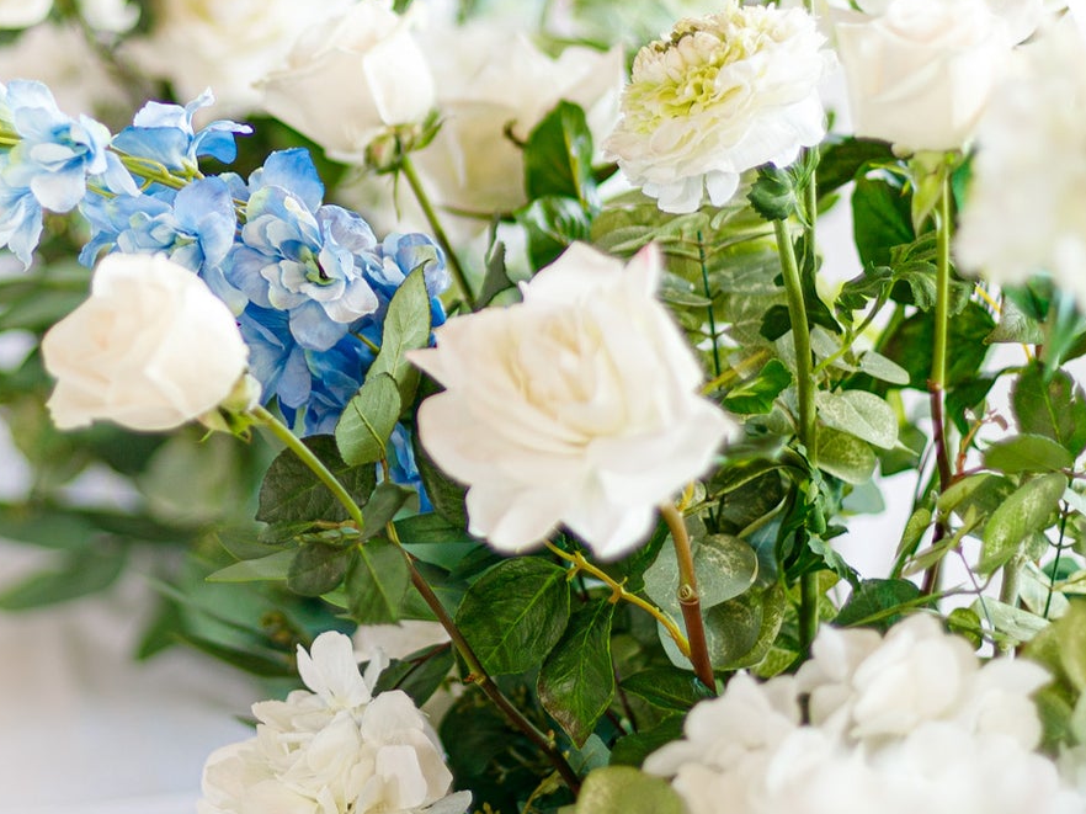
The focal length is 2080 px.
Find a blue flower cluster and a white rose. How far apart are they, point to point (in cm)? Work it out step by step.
Blue flower cluster: at (211, 234), depth: about 58.9 cm
White rose: at (570, 408), depth: about 49.0 cm
Offset in the image plane: about 9.9 cm
Depth offset = 58.9 - 49.0 = 9.9 cm
Distance = sqrt(offset in the image plane^2 + depth offset^2) = sqrt(9.9^2 + 9.9^2) = 14.0 cm
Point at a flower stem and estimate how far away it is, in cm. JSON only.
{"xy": [690, 596], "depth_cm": 56.2}
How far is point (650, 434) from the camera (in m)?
0.485
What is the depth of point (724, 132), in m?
0.572
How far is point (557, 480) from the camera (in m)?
0.494
